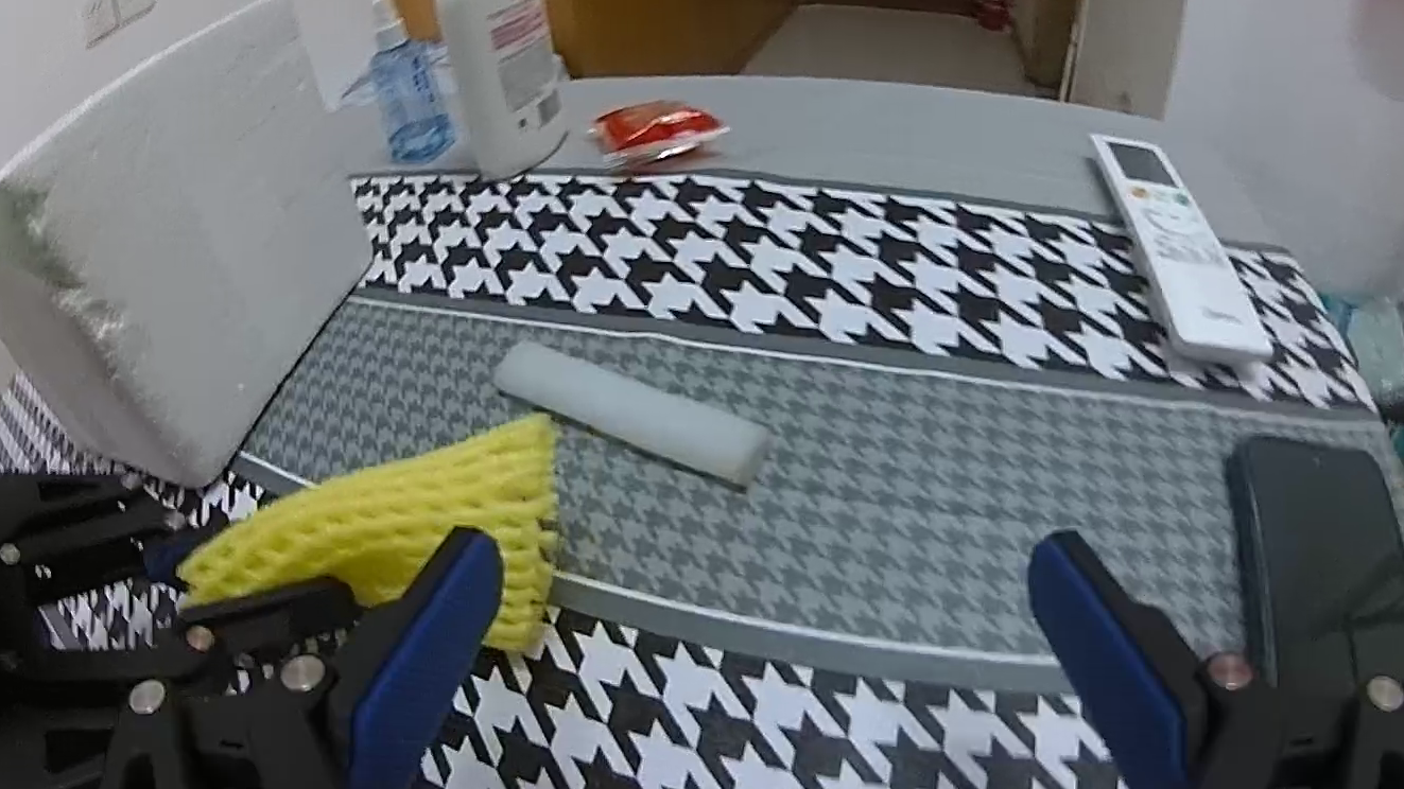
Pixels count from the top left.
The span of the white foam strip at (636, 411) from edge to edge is 2.2 cm.
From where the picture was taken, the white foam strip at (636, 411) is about 21.0 cm away.
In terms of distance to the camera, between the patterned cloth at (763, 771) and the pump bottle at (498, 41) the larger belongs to the pump bottle.
